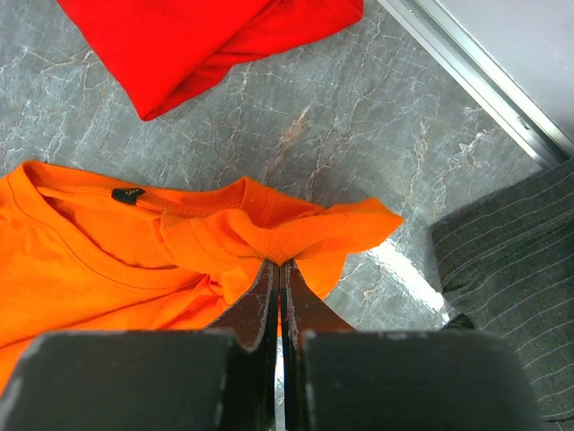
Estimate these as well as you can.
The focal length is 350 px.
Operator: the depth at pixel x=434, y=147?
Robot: Roughly 24.9 centimeters.
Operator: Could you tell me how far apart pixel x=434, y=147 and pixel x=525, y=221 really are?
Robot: Roughly 7.5 centimeters.
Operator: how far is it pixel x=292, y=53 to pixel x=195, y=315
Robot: Roughly 20.4 centimeters.
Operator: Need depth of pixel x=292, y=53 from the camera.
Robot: Roughly 25.0 centimeters.
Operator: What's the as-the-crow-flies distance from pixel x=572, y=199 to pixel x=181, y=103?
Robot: Roughly 27.2 centimeters.
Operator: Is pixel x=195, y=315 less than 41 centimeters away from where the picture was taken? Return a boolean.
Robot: True
